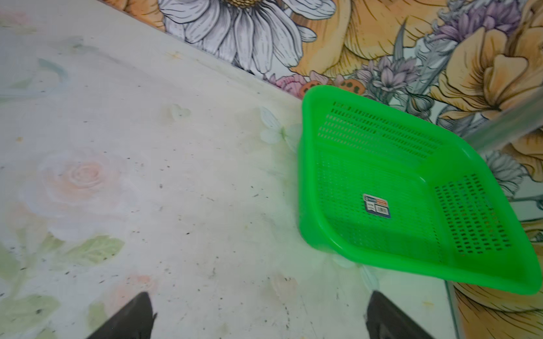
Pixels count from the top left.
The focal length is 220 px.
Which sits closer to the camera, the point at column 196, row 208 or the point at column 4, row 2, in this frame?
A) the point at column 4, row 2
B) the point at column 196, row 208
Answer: B) the point at column 196, row 208
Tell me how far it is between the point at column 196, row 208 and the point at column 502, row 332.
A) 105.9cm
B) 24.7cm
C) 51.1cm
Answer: C) 51.1cm
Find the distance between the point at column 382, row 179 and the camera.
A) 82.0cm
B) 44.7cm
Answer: B) 44.7cm
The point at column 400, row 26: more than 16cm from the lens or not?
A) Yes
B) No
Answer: A) Yes
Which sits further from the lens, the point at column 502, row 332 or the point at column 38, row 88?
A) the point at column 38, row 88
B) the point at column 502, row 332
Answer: B) the point at column 502, row 332
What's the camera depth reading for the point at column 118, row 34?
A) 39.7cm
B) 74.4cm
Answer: A) 39.7cm
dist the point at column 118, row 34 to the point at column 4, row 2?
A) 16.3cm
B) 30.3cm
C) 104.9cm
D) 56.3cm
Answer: A) 16.3cm
